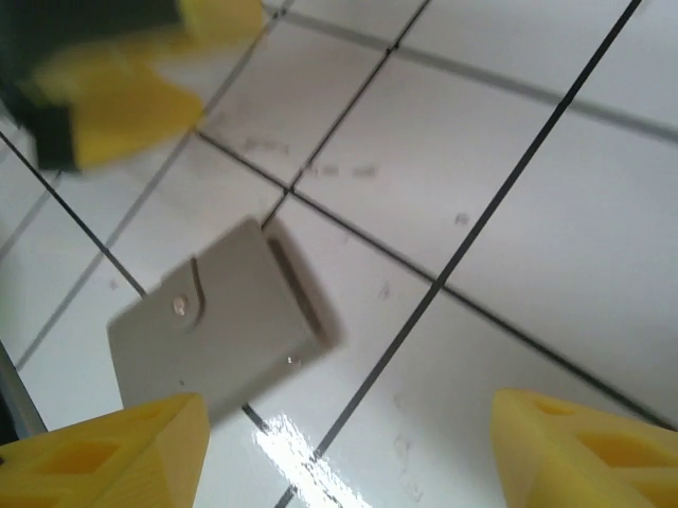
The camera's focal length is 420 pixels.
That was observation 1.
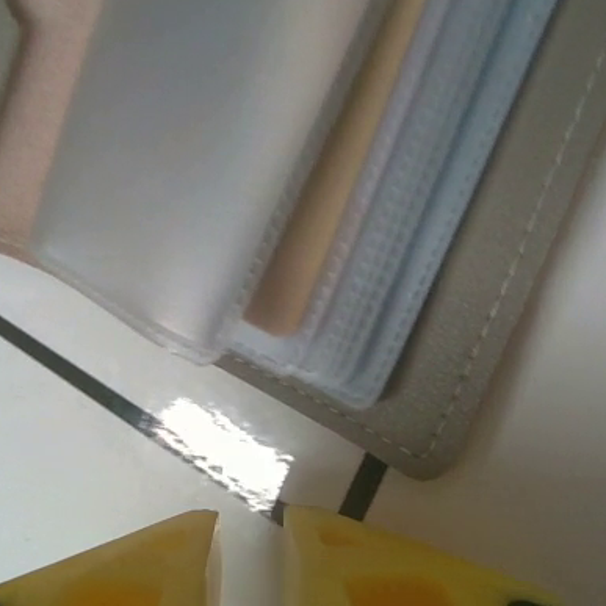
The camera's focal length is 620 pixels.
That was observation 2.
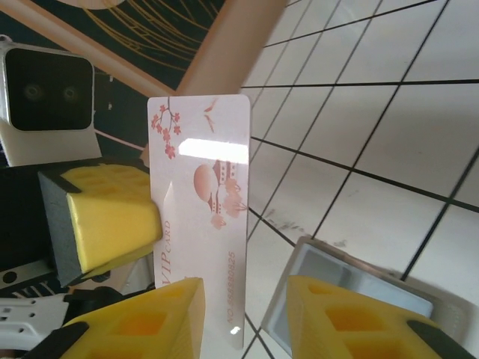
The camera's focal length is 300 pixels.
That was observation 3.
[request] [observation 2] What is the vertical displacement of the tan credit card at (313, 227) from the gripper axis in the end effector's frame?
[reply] In tool coordinates, the vertical delta from the gripper's pointing axis to the tan credit card at (313, 227) is 0.044 meters up.
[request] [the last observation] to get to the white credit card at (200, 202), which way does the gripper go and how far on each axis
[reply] The move that takes the tool tip to the white credit card at (200, 202), in its own frame, is 0.016 meters to the left, 0.020 meters up and 0.022 meters forward.
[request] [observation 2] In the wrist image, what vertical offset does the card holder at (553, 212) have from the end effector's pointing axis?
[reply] The up/down move of the end effector in its own frame that lines it up with the card holder at (553, 212) is 0.047 meters up.
